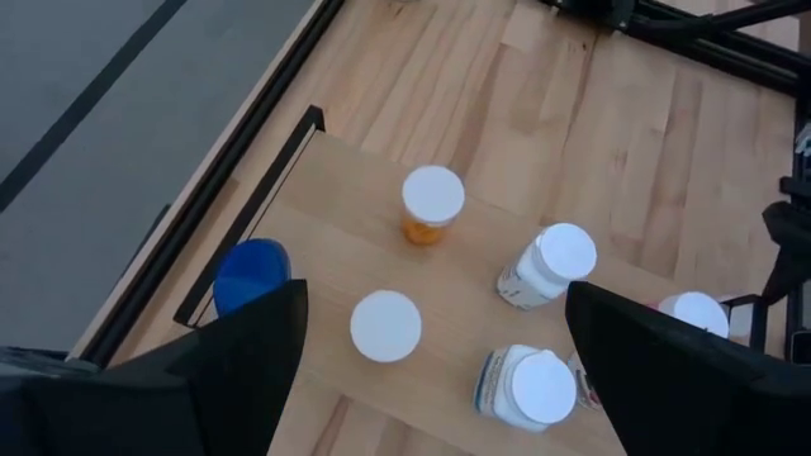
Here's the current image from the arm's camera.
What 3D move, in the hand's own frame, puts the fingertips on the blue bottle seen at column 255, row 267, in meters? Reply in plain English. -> In the end effector's own frame, reaching the blue bottle seen at column 255, row 267 takes a move of 0.098m left, 0.044m down and 0.116m forward.
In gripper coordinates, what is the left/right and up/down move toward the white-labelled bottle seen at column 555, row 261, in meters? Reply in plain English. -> Aligning the claw with the white-labelled bottle seen at column 555, row 261 in the gripper's own frame takes 0.089m right and 0.058m down.
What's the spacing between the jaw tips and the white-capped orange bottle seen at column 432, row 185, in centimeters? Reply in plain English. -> The white-capped orange bottle seen at column 432, row 185 is located 19.8cm from the end effector's fingertips.
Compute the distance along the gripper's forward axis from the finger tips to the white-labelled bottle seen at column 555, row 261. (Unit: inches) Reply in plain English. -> Depth-wise, along the approach, the white-labelled bottle seen at column 555, row 261 lies in front of the fingers by 6.2in.
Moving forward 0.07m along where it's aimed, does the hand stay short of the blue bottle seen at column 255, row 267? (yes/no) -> Yes
